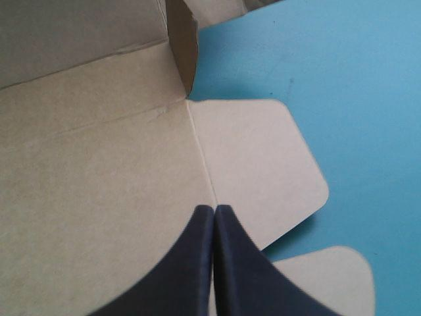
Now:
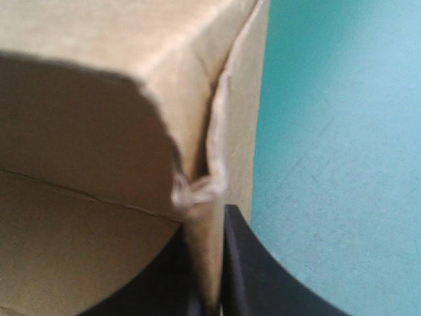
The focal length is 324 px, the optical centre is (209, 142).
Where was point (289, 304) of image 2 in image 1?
on the gripper
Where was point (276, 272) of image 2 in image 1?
on the gripper
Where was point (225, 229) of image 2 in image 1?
on the gripper
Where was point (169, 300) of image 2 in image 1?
on the gripper
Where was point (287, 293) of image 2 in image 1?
on the gripper
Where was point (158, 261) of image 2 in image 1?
on the gripper
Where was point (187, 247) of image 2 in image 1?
on the gripper
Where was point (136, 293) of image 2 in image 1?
on the gripper
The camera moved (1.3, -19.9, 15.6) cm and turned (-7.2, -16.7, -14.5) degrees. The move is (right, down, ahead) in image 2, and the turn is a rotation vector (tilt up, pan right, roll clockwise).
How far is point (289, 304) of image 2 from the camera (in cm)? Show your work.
In image 1: it moves with the camera, so can't triangulate
Estimated depth ≈ 6.3 cm
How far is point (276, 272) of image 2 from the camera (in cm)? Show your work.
In image 1: it moves with the camera, so can't triangulate
Estimated depth ≈ 7.6 cm
